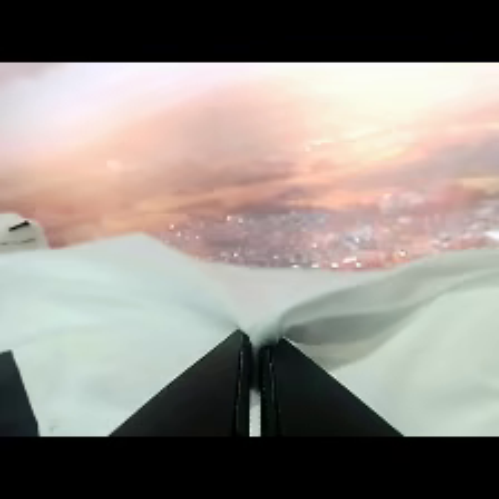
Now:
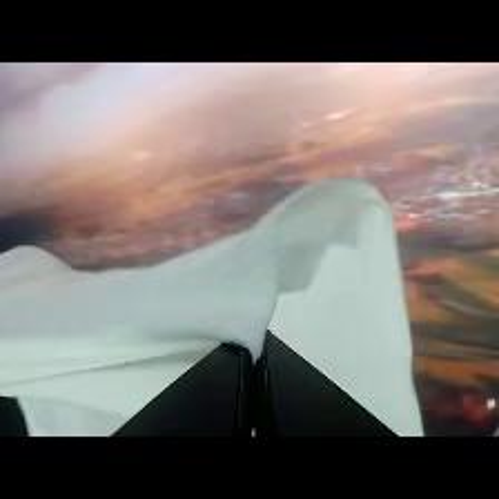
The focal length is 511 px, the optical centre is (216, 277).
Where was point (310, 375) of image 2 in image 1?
on the gripper
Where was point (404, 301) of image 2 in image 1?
out of view
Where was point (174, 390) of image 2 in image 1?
on the gripper
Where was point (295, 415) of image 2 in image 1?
on the gripper
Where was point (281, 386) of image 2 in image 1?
on the gripper
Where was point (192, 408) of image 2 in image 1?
on the gripper
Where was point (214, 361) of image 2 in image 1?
on the gripper
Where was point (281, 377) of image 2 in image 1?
on the gripper
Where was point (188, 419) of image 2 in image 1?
on the gripper
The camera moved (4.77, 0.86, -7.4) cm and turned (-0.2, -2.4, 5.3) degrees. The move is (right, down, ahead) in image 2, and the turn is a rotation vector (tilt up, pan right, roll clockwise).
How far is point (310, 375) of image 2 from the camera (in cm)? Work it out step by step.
In image 1: it moves with the camera, so can't triangulate
Estimated depth ~ 13.3 cm
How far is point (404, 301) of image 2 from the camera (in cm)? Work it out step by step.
In image 1: out of view, so can't triangulate
Estimated depth ~ 33.1 cm
